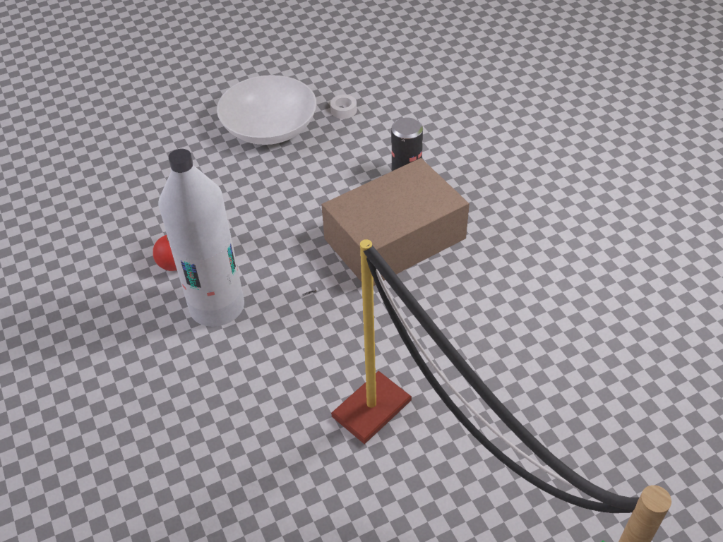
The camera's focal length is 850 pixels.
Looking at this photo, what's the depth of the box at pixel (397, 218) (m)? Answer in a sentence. I'd estimate 1.35 m.
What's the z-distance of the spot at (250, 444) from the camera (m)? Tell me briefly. 1.19 m.
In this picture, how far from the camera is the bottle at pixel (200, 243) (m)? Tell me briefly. Approximately 1.18 m.
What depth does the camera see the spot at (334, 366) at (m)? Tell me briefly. Estimated at 1.27 m.
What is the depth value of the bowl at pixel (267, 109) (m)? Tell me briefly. Approximately 1.67 m.
